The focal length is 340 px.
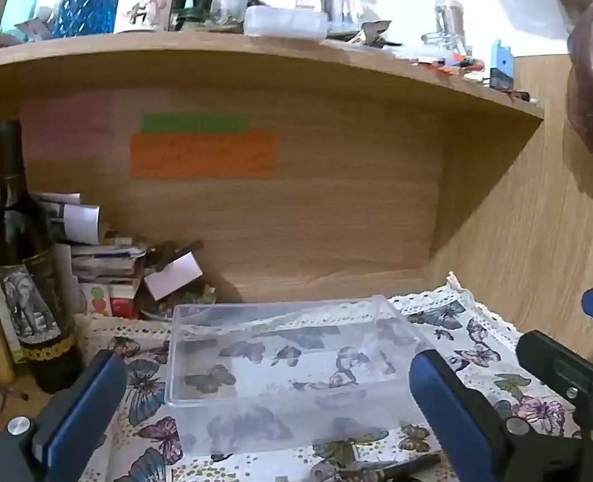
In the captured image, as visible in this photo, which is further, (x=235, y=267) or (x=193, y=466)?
(x=235, y=267)

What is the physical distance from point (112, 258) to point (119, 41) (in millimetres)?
243

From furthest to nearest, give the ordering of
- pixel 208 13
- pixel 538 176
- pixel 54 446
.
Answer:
pixel 538 176, pixel 208 13, pixel 54 446

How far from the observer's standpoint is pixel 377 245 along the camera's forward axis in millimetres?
594

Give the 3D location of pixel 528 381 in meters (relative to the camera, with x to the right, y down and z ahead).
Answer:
(0.321, 0.184, 0.359)

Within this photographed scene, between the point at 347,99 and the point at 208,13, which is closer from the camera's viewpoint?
the point at 208,13

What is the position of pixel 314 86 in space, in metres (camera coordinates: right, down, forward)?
(0.025, -0.199, 0.412)

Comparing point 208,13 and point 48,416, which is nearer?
point 48,416

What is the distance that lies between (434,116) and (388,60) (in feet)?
1.060

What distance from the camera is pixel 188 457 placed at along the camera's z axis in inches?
9.72

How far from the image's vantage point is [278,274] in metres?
0.549

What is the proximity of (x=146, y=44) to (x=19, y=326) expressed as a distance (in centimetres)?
28.9

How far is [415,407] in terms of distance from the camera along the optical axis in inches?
11.60

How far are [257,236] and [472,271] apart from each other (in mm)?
362

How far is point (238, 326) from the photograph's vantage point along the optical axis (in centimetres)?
42.9

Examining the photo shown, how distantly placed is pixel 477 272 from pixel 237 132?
0.438m

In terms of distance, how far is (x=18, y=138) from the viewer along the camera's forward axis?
0.764 feet

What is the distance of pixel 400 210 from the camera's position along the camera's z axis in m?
0.587

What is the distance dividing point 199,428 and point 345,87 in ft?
1.325

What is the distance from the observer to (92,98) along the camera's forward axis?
1.243ft

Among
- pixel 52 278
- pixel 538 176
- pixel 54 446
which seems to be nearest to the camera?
pixel 54 446

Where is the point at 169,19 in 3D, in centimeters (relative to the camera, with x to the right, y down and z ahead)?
(-11.5, -21.4, 26.1)

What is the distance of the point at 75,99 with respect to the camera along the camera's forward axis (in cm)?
37.1
